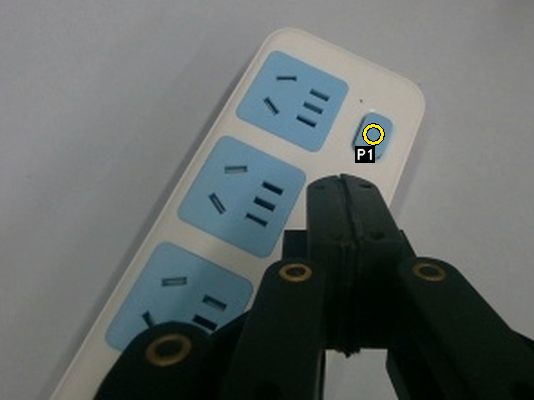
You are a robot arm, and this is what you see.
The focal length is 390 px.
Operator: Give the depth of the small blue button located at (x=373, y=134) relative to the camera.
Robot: 6 in
